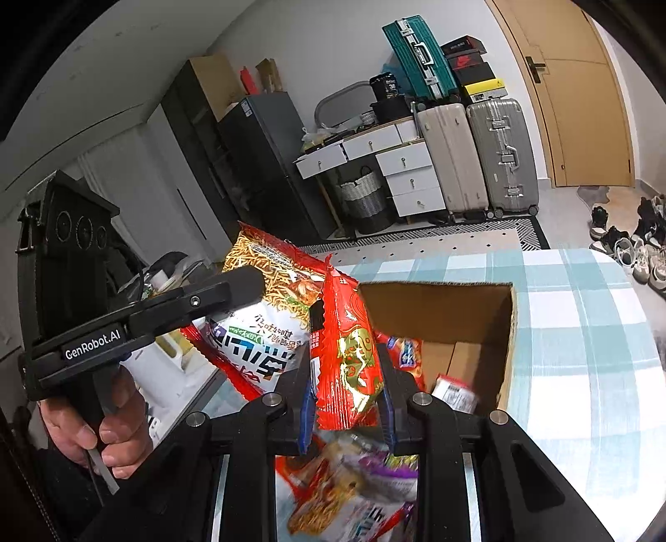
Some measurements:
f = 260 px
Give the pixel coordinates of any box.
(466, 321)
Give me the range from the camera to the spot at (391, 495). I need it in centimeters. Write numbers in words.
Seventeen centimetres
Camera-to-spot at (180, 355) range (centimeters)? Write numbers in words.
Seventy-three centimetres
